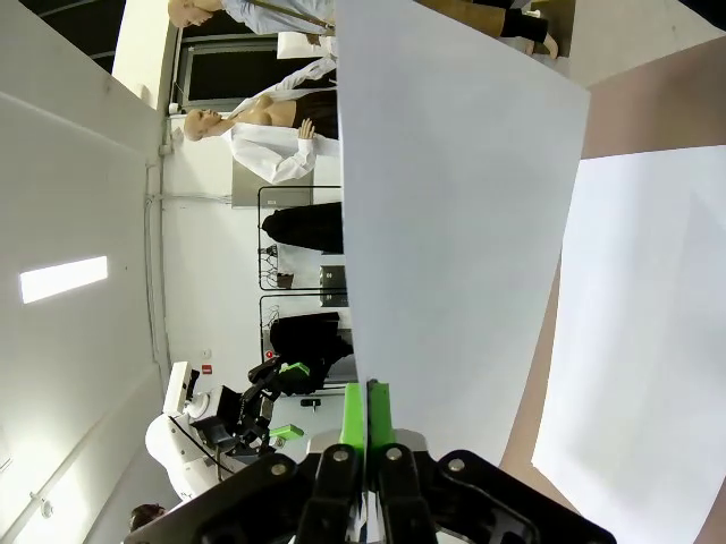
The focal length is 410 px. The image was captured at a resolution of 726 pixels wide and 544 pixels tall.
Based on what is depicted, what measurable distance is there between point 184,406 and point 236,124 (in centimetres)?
180.0

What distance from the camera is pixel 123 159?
313.2 centimetres

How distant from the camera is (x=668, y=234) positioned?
0.217 m

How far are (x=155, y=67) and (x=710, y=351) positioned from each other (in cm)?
480.5

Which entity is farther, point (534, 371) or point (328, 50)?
point (328, 50)

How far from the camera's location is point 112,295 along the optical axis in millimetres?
3069

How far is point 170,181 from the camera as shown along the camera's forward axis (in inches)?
161.02

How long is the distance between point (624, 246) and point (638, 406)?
0.385ft

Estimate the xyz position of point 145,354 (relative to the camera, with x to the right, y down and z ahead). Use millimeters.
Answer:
(-2285, 714, 3773)

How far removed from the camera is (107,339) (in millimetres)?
2909

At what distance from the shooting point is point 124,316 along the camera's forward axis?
10.789ft

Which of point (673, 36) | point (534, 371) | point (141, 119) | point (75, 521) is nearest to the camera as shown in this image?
point (534, 371)

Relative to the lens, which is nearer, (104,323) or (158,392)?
(104,323)

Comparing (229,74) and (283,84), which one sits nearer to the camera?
(283,84)

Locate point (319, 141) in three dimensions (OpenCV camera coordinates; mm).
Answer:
(-237, -706, 1925)

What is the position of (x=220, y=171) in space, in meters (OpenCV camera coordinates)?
(-1.591, -1.227, 4.145)

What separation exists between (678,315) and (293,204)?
4.276 m

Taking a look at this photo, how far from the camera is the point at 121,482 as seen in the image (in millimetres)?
2784

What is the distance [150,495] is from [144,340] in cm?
160.6

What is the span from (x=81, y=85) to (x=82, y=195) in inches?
32.41

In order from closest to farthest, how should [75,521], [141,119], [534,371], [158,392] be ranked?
1. [534,371]
2. [75,521]
3. [141,119]
4. [158,392]

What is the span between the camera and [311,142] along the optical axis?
1.883m

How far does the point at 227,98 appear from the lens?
13.627 feet
